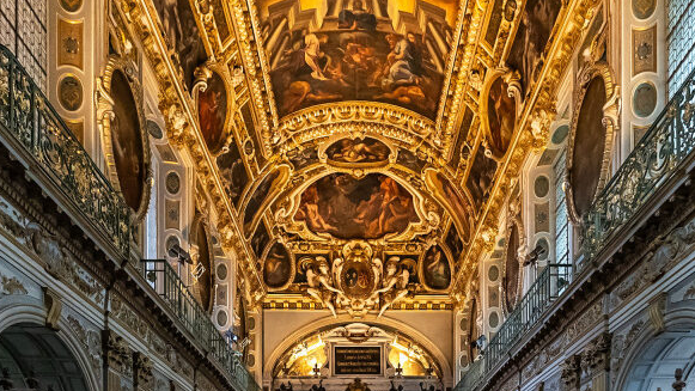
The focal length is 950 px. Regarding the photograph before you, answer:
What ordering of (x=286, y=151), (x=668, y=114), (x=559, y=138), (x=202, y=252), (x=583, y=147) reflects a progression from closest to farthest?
(x=668, y=114)
(x=583, y=147)
(x=559, y=138)
(x=202, y=252)
(x=286, y=151)

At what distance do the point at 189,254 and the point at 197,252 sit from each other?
1.32 m

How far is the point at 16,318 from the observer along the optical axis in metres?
9.64

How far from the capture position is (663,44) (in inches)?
516

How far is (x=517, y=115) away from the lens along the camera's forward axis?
67.1 feet

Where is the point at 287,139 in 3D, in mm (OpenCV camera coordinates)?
(-1884, -1773, 30031)

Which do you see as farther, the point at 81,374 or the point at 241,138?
the point at 241,138

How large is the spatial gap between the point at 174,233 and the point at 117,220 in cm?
625

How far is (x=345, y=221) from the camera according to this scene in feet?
124

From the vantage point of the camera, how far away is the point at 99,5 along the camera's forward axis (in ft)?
44.9

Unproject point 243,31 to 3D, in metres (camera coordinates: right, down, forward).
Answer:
(-2.40, -3.77, 21.88)

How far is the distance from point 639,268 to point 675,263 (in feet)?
5.08

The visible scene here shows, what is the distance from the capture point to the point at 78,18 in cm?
1348

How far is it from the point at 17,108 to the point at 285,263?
95.1 ft

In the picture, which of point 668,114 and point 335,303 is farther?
point 335,303

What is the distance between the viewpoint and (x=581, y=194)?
1598 centimetres

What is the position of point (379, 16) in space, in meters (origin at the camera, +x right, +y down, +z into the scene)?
(0.83, -4.59, 24.28)

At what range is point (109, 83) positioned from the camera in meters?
13.8

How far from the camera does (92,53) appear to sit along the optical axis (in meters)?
13.4

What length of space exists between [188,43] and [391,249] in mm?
20274

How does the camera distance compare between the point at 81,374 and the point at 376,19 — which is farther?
the point at 376,19

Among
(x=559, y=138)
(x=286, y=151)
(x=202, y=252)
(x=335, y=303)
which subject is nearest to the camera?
(x=559, y=138)

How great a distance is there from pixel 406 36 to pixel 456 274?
14137 millimetres
